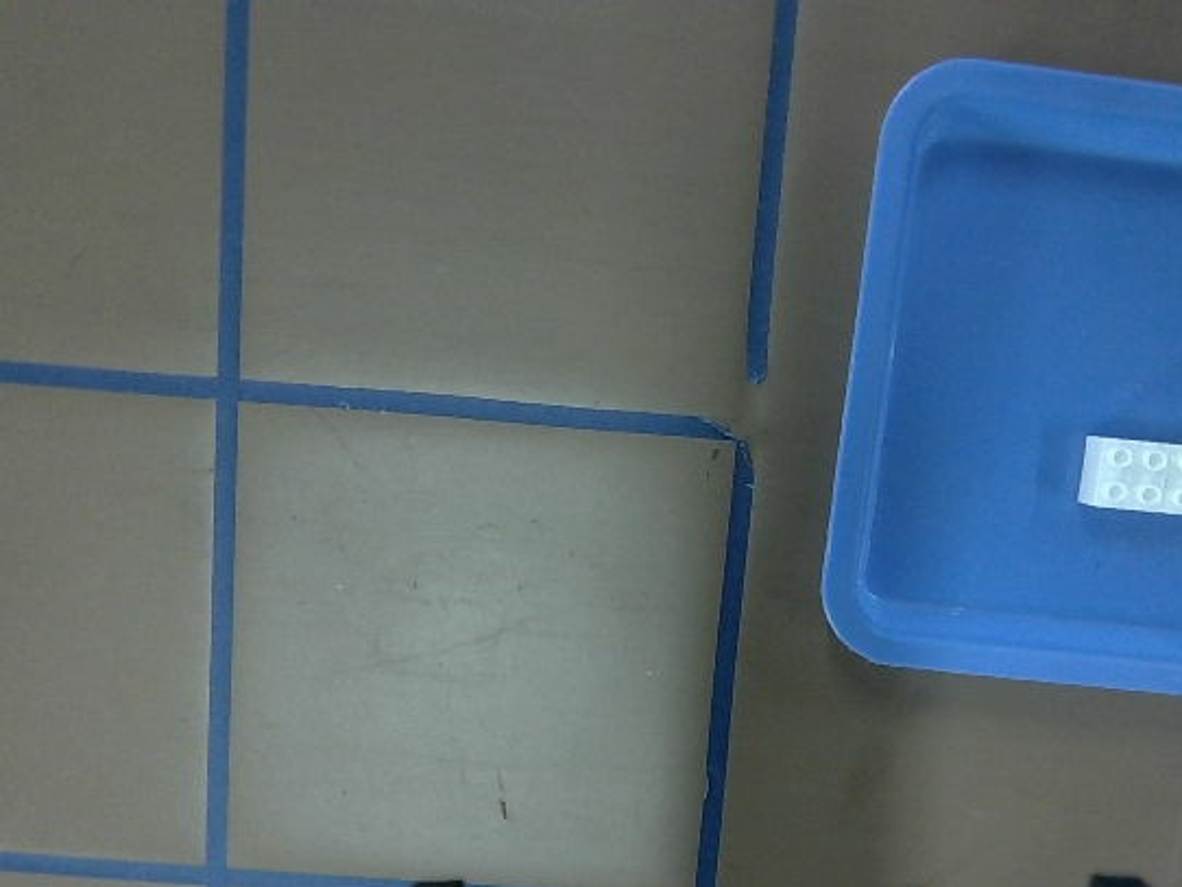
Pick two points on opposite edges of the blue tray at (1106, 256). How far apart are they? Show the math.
Real span: about 26.5 cm
Edge pixels: (1105, 686), (1164, 87)
Span in the image = sqrt((1164 - 1105)^2 + (686 - 87)^2) = 602 px
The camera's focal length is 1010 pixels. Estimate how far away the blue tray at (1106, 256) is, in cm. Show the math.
Depth = focal length * real span / span in the image = 1010 * 26.5 / 602 = 44.5 cm
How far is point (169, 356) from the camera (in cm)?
46.6
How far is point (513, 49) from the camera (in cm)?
45.2
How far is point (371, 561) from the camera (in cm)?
48.3
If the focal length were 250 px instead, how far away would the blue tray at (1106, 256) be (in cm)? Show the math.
Depth = focal length * real span / span in the image = 250 * 26.5 / 602 = 11.0 cm
